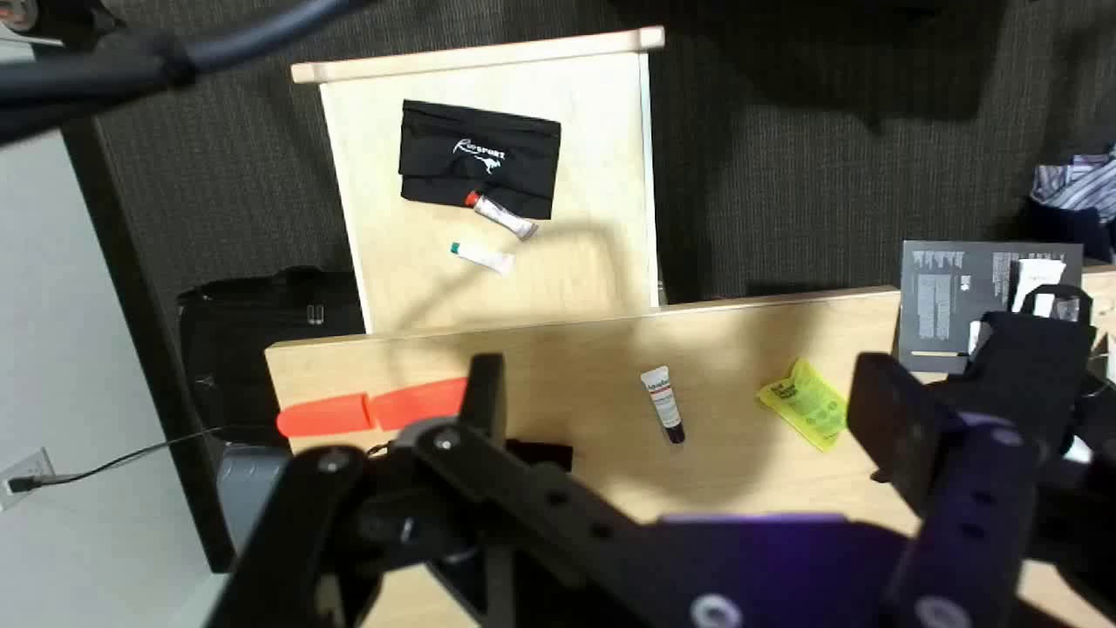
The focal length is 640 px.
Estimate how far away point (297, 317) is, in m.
1.312
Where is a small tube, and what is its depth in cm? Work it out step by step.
Location: (656, 378)
Edge pixels: (653, 370), (677, 442)
Span in pixels = √((677 − 653)² + (442 − 370)²) = 76 px
Physical span ≈ 8.2 cm
Depth = focal length × physical span ÷ span in pixels = 640 × 8.2 ÷ 76 = 69.1 cm
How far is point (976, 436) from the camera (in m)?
0.118
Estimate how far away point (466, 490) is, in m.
0.100
